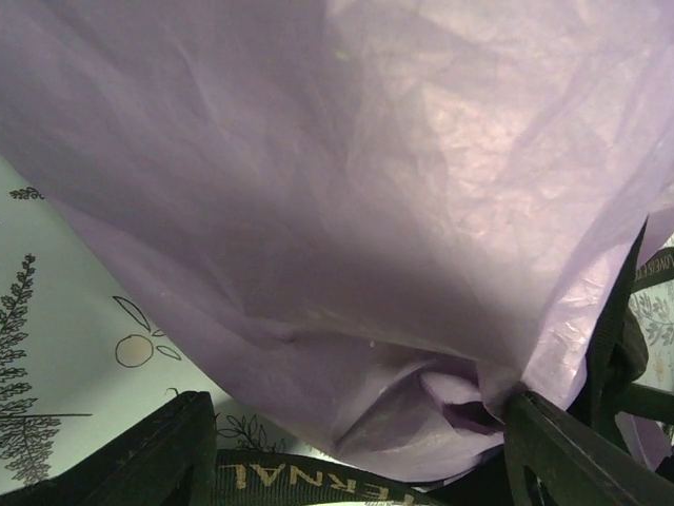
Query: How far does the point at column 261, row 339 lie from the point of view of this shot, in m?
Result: 0.103 m
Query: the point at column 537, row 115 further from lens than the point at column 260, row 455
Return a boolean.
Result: false
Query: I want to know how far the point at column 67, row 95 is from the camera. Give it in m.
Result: 0.087 m
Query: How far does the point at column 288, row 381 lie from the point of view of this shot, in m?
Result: 0.104 m
